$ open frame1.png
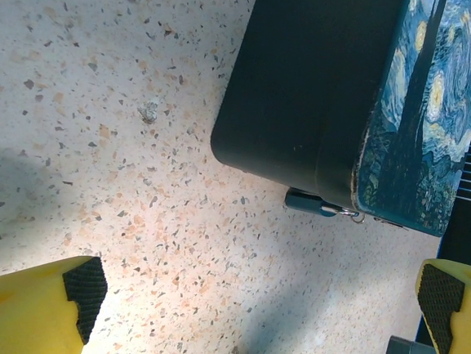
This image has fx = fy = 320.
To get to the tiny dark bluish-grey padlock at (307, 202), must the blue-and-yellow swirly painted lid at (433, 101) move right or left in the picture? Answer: left
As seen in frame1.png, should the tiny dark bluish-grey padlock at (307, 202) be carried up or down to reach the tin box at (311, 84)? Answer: up
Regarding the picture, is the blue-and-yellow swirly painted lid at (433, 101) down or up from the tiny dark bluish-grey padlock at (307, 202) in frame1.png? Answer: up
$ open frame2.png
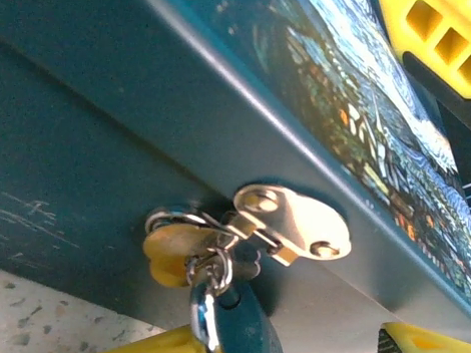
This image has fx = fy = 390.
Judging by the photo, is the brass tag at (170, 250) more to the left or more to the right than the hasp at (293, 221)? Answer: left
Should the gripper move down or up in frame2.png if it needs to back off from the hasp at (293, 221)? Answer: down
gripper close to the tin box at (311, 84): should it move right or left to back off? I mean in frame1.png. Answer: left
